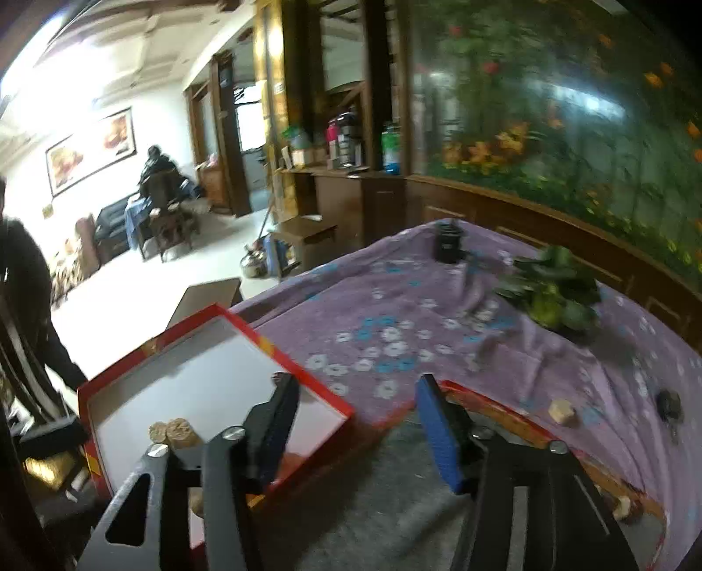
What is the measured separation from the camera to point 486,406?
0.235 meters

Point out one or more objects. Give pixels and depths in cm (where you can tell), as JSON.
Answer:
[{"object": "black cup", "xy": [448, 241], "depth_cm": 46.2}, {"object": "grey-lined red box", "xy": [395, 505], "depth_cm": 17.5}, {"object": "purple flowered cloth", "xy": [395, 316], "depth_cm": 37.2}, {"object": "fish tank", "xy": [549, 110]}, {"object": "red lid", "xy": [189, 374], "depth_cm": 27.5}, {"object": "person", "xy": [26, 316]}]

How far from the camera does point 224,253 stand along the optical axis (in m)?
2.393

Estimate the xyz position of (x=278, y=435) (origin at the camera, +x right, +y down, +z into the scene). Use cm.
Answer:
(-2.6, 4.2, 8.3)

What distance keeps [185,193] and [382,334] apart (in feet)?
10.720

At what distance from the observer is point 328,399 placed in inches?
9.96

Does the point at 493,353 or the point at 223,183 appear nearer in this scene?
the point at 493,353

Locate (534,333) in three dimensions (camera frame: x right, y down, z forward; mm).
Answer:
(250, 30, 315)

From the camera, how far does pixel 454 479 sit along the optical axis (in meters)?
0.061

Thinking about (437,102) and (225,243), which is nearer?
(437,102)

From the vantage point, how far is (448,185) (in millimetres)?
1161

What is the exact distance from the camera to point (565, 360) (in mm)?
275

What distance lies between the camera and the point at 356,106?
4.815 feet

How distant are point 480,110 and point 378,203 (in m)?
0.773

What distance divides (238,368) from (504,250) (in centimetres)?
55.7

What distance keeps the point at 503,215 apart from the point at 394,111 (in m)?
0.864

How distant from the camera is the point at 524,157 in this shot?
0.881 meters

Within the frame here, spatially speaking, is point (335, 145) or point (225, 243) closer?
point (335, 145)
